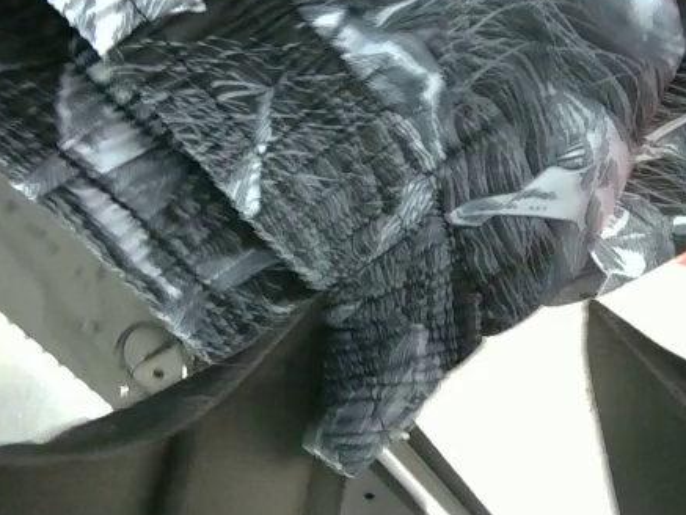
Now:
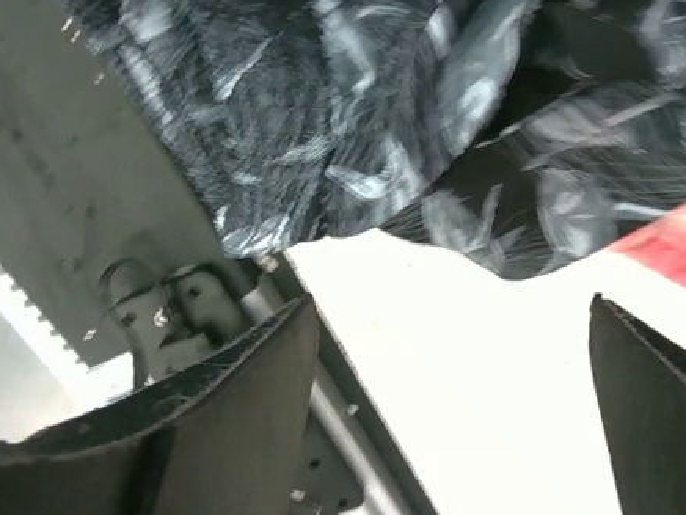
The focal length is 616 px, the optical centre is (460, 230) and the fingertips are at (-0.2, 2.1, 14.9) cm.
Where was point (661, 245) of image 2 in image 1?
out of view
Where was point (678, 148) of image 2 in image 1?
out of view
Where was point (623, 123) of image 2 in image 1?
[670, 135]
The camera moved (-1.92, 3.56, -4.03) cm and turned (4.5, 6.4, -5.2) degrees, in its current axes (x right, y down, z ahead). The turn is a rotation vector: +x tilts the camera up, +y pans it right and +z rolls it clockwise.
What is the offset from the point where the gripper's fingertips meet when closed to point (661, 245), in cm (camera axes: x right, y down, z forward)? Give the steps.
Match in image 1: out of view, so can't triangulate
Depth by eye ≈ 31.7 cm
Right of the camera = (x - centre x) × depth / focal length = (661 - 460) × 31.7 / 616 = 10.3 cm
Down from the camera = (y - centre y) × depth / focal length = (245 - 230) × 31.7 / 616 = 0.8 cm
Offset = (right, down, depth) - fingertips = (10.3, 0.8, 31.7) - (-0.2, 2.1, 14.9) = (10.5, -1.3, 16.8) cm
Between the fingers? no
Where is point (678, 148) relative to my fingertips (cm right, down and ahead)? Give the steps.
Match in image 1: out of view, so can't triangulate
Depth by eye ≈ 27.4 cm
Right of the camera = (x - centre x) × depth / focal length = (678 - 460) × 27.4 / 616 = 9.7 cm
Down from the camera = (y - centre y) × depth / focal length = (148 - 230) × 27.4 / 616 = -3.6 cm
Offset = (right, down, depth) - fingertips = (9.7, -3.6, 27.4) - (-0.2, 2.1, 14.9) = (9.9, -5.7, 12.5) cm
Between the fingers? no
